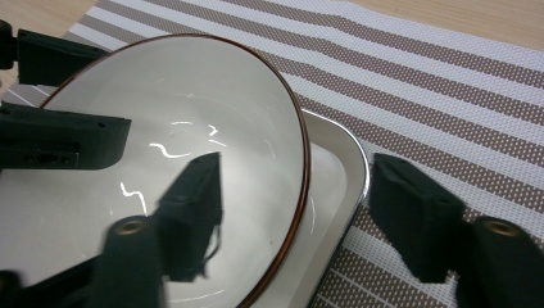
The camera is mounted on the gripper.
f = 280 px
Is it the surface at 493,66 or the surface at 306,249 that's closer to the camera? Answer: The surface at 306,249 is the nearer one.
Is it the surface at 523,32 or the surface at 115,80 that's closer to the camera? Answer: The surface at 115,80 is the nearer one.
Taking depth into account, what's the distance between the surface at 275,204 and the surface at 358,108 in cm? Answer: It comes to 7.5 cm.
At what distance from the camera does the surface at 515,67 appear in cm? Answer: Maybe 15.7 cm.
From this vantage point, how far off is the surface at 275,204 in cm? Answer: It's roughly 14.6 cm from the lens.
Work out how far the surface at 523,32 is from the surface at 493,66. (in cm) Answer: Approximately 3.2 cm.
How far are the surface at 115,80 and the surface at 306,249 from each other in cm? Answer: Roughly 12.2 cm.
